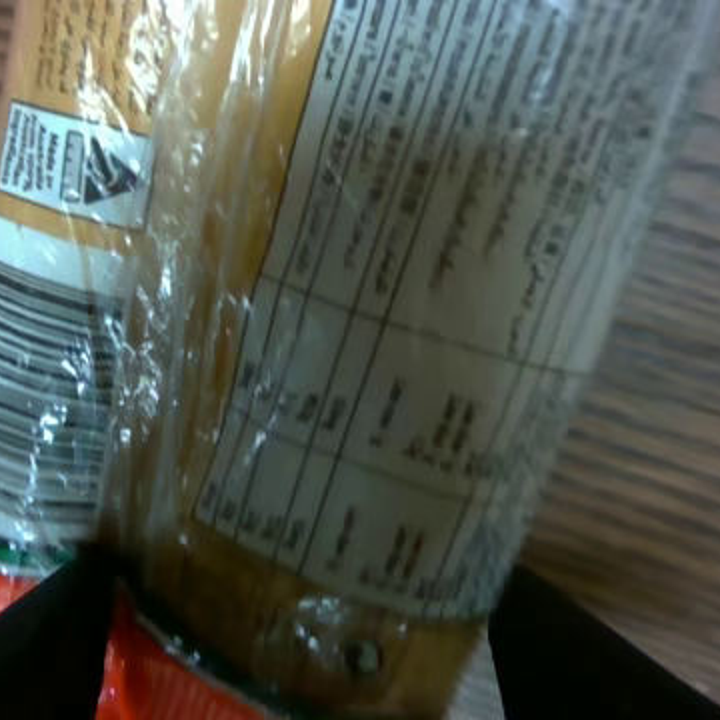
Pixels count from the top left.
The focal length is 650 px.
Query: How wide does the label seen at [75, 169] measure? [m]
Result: 0.011 m
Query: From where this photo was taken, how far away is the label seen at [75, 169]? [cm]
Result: 7.6 cm
